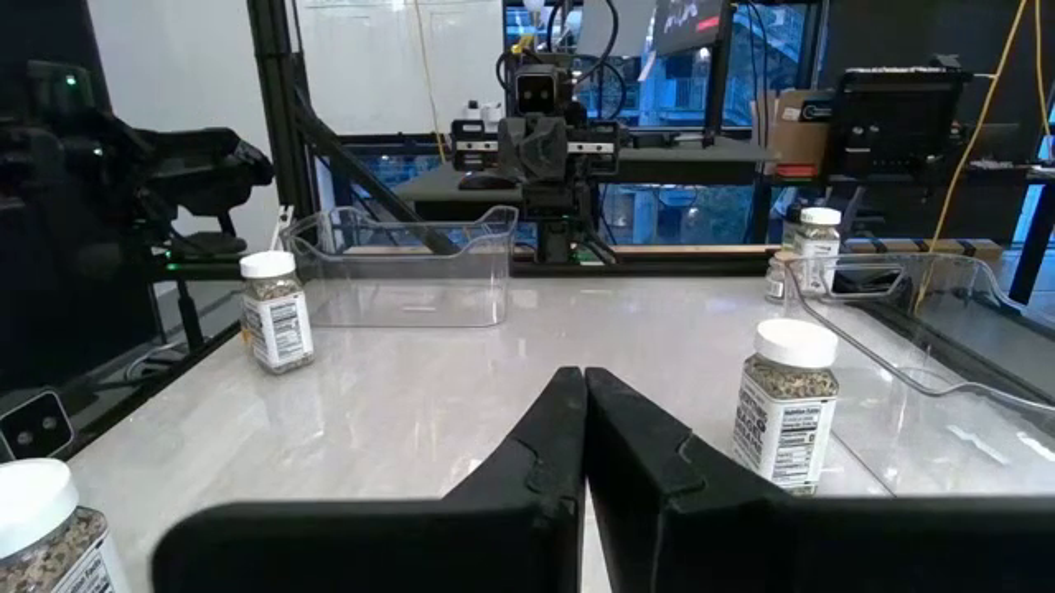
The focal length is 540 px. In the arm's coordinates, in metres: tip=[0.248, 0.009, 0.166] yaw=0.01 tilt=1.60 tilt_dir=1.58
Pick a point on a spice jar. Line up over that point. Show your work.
Spice jar: pixel (788, 386)
Spot straight below the gripper: below the picture
Gap right in the picture: about 0.141 m
Gap up in the picture: about 0.190 m
Picture right, in the arm's axes = (cos(yaw), sin(yaw)) = (cos(0.01), sin(0.01)) = (1.000, 0.010)
Picture up, in the arm's axes = (-sin(yaw), cos(yaw)) = (-0.010, 1.000)
Move = gap right * picture right + gap up * picture up = 0.141 * (1.000, 0.010) + 0.190 * (-0.010, 1.000) = (0.139, 0.191) m
Target = tip + move = (0.248, 0.009) + (0.139, 0.191) = (0.387, 0.200) m
Length of the move = sqrt(0.139^2 + 0.191^2) = 0.236 m
Lined up before moving (within 0.02 m)? 0.236 >= 0.02, so no
